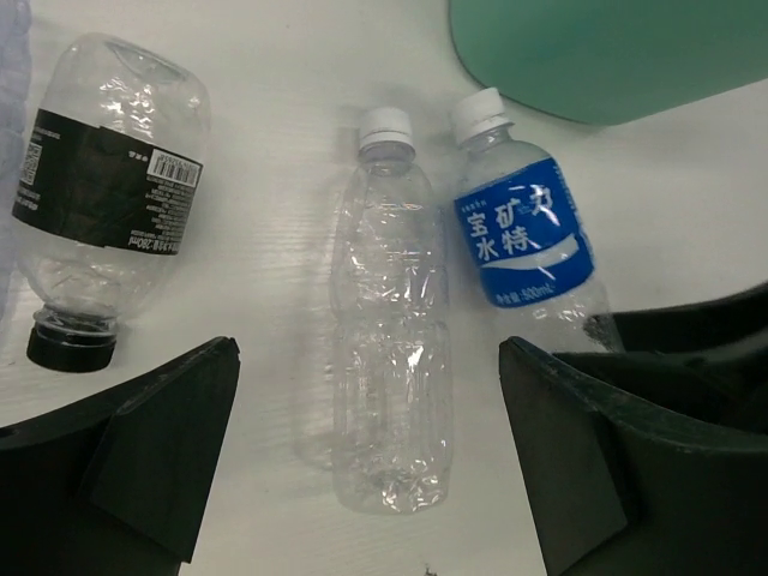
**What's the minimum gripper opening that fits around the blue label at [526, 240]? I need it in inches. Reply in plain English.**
My estimate is 2.3 inches.

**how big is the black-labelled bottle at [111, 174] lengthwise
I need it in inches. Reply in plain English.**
Approximately 5.3 inches.

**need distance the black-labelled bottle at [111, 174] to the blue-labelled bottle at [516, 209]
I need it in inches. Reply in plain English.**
About 7.2 inches apart.

